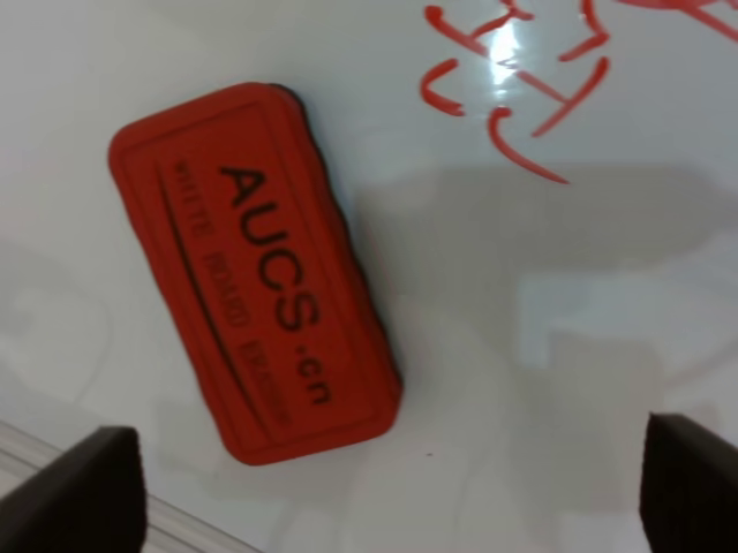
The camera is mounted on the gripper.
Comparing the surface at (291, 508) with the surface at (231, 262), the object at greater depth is the surface at (291, 508).
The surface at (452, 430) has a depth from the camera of 23.5 cm.
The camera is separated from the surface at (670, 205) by 21.1 cm.
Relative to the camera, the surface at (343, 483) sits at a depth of 24.4 cm.
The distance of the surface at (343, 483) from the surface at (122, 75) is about 15.3 cm.
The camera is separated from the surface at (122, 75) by 22.0 cm.
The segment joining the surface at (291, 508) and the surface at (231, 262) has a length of 9.8 cm.
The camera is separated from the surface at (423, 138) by 21.4 cm.
